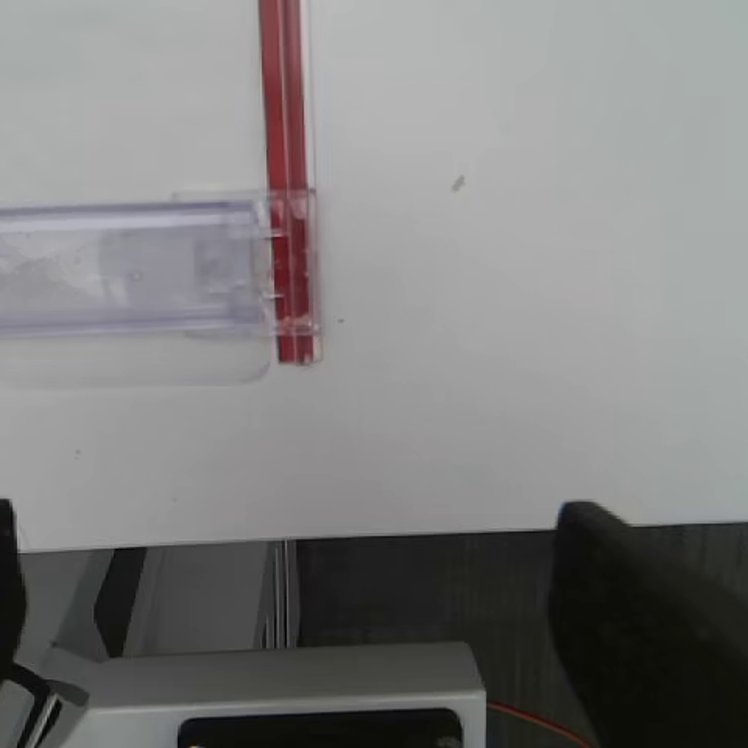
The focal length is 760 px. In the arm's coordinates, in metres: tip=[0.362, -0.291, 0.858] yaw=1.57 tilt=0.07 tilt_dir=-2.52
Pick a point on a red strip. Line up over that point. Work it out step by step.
Red strip: pixel (292, 268)
Going straight down, the gripper lands at: (299, 361)
Error right in the picture ≈ -0.002 m
Error up in the picture ≈ 0.026 m
Picture right, in the arm's axes = (cos(yaw), sin(yaw)) = (cos(1.57), sin(1.57)) = (0.001, 1.000)
Picture up, in the arm's axes = (-sin(yaw), cos(yaw)) = (-1.000, 0.001)
Move = error right × picture right + error up × picture up = -0.002 × (0.001, 1.000) + 0.026 × (-1.000, 0.001) = (-0.026, -0.002) m
Target = tip + move = (0.362, -0.291) + (-0.026, -0.002) = (0.336, -0.293) m
Distance to move = √((-0.026)² + (-0.002)²) = 0.026 m
Lined up before moving (within 0.02 m)? 0.026 ≥ 0.02, so no
